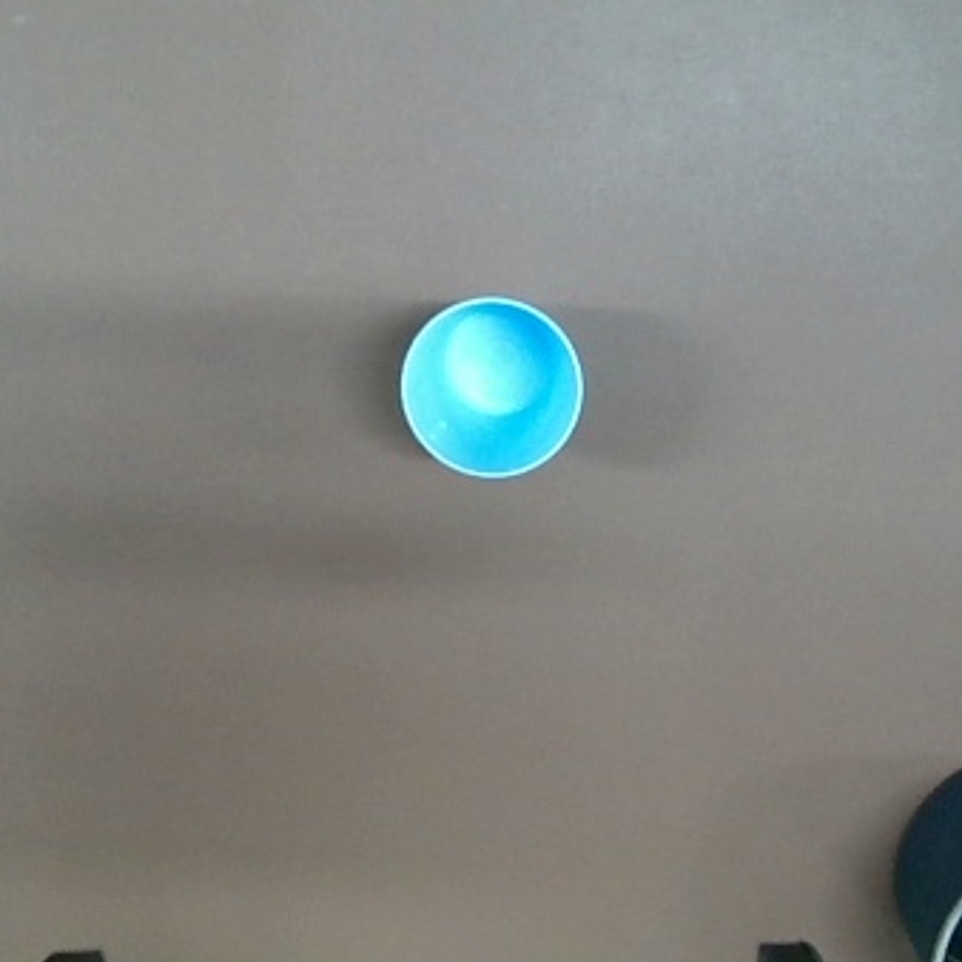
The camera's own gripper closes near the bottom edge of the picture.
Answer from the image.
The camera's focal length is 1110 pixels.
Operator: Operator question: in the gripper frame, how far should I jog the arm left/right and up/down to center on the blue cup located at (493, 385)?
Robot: 0.006 metres right; 0.100 metres up
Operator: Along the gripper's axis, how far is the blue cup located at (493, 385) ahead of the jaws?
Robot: 0.372 metres
